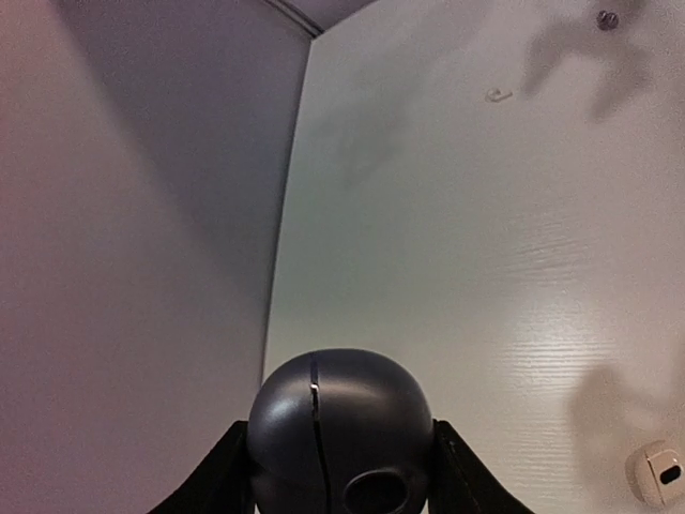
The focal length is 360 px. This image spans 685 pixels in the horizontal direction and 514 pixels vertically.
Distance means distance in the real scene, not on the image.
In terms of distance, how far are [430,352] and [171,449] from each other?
37.7 cm

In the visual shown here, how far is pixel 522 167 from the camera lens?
356mm

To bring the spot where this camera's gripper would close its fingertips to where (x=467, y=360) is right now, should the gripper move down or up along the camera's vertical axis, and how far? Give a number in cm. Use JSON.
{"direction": "down", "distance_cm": 5.9}

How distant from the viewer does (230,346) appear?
527 mm

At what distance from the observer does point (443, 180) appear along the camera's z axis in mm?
425

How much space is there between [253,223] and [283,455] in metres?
0.54

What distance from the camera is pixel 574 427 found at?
0.25 m

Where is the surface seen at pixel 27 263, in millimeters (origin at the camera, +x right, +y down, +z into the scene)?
(-374, 14, 324)

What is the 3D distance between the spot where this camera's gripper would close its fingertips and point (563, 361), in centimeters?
28.2

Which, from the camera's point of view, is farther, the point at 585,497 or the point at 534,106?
the point at 534,106

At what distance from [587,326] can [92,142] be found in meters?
0.61

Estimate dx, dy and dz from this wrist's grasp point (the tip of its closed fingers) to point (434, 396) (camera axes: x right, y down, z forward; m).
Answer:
(0.101, 0.102, 0.268)

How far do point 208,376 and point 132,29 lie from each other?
1.850 feet

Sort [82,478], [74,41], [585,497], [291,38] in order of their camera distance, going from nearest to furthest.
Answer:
[585,497], [82,478], [74,41], [291,38]

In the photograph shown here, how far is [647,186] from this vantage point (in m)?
0.26

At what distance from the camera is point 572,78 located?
12.95 inches

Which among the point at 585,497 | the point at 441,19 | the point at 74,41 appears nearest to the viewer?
the point at 585,497

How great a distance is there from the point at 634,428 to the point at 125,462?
573 mm

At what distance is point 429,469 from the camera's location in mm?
78

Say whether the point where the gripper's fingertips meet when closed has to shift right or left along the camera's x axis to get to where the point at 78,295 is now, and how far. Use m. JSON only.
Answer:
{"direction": "left", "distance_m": 0.326}

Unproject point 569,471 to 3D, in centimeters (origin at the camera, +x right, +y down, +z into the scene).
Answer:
(20.9, 19.9, 24.2)

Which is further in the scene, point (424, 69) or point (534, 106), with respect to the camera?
point (424, 69)

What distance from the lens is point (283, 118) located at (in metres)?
0.68

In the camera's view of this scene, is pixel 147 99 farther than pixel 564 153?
Yes

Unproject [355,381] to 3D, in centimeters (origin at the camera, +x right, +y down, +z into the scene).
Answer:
(0.4, 2.9, 7.7)

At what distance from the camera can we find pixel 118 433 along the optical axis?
37.3 cm

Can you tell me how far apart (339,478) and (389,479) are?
0.01 meters
